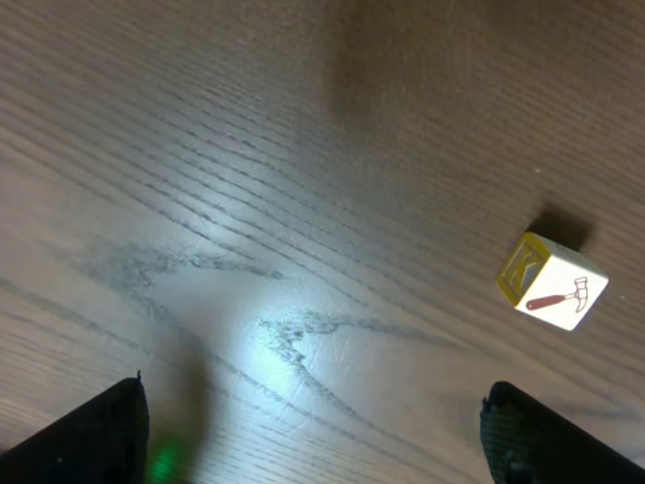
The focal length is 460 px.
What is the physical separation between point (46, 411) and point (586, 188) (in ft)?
1.07

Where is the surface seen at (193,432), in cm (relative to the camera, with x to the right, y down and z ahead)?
(-7.9, 11.7, 27.4)

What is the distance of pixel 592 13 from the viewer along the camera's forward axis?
189 mm

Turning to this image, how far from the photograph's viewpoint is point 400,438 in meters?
0.27

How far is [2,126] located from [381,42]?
0.18 m

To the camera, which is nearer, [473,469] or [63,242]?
[63,242]

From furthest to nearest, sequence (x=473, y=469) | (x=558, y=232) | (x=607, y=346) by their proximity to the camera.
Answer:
(x=473, y=469)
(x=607, y=346)
(x=558, y=232)

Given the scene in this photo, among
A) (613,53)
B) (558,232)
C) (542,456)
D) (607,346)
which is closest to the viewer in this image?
(542,456)

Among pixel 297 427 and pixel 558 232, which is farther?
pixel 297 427

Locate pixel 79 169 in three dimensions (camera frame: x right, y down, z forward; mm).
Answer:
(-117, -35, 216)

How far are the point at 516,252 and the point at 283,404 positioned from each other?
0.15 m

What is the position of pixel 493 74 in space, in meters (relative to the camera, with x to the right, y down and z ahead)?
(0.074, -0.073, 0.198)

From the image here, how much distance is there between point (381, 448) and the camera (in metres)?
0.28

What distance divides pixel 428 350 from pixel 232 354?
0.355 ft

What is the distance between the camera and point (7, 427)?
27.6 centimetres

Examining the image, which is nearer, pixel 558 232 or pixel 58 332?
pixel 558 232

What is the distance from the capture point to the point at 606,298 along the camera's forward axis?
23.6 centimetres

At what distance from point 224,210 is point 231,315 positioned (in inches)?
2.31

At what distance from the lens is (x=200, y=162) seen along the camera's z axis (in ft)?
0.70

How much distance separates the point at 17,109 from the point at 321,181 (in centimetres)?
14.4

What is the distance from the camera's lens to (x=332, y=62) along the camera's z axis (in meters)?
0.20

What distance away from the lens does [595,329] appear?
24.2 centimetres

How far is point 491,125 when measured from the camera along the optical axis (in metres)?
0.21
